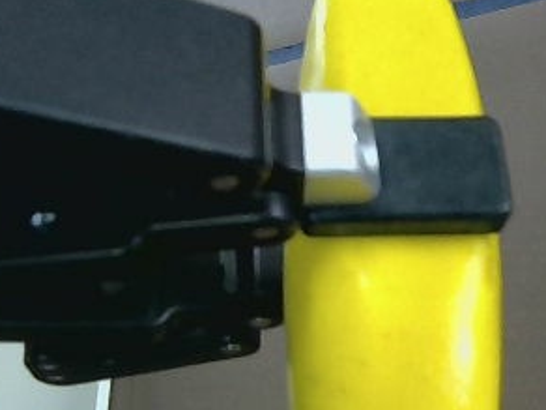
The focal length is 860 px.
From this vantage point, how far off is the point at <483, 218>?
Around 14.6 centimeters.
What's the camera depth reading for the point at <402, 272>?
Around 14.6 centimeters.
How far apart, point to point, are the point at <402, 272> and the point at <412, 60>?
Around 4.3 centimeters.
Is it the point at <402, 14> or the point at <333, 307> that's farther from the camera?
The point at <402, 14>.
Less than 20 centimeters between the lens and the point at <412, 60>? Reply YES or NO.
YES.
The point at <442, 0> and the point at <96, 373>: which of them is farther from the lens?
The point at <96, 373>.
